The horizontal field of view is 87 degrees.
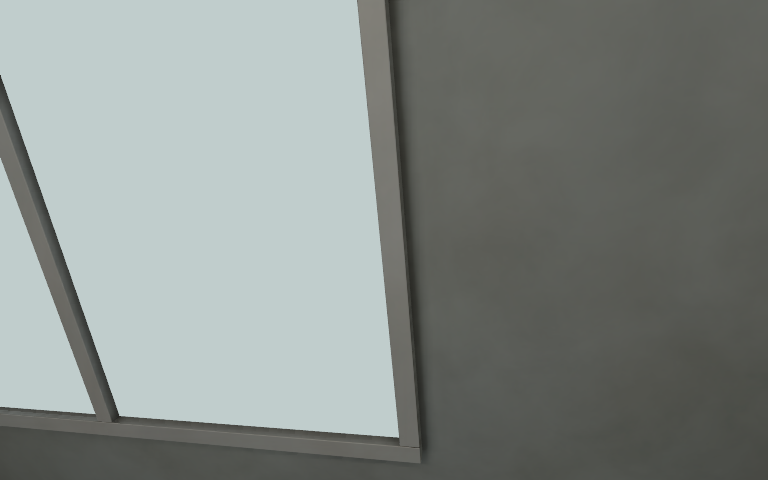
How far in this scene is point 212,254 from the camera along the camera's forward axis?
95.6 centimetres

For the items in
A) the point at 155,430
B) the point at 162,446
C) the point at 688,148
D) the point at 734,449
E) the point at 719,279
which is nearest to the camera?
the point at 688,148

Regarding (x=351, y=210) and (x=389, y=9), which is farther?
(x=351, y=210)

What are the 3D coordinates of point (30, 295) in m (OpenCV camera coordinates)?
(-0.978, 0.153, 1.112)

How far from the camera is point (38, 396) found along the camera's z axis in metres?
1.240

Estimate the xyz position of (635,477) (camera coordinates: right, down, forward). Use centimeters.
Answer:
(58.9, 55.6, 94.2)

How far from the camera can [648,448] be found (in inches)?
35.89

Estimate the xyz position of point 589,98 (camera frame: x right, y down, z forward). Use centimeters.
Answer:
(36.6, -25.2, 71.6)

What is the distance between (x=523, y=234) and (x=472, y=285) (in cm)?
15.3

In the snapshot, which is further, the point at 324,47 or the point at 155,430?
the point at 155,430

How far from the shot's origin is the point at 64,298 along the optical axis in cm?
105.3

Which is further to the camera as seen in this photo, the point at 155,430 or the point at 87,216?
the point at 155,430

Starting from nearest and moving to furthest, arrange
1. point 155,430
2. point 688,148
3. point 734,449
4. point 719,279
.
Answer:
1. point 688,148
2. point 719,279
3. point 734,449
4. point 155,430

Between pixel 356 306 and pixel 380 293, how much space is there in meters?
0.068

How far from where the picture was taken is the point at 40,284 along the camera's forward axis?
1.092 m

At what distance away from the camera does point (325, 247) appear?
35.20 inches

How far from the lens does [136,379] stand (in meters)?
1.136

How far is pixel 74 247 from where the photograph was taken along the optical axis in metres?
1.029

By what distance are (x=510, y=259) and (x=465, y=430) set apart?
46.1 cm

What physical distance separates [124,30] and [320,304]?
2.319ft

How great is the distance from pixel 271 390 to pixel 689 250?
99.5 cm

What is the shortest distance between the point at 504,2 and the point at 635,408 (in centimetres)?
87.7

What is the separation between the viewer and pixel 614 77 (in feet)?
2.293
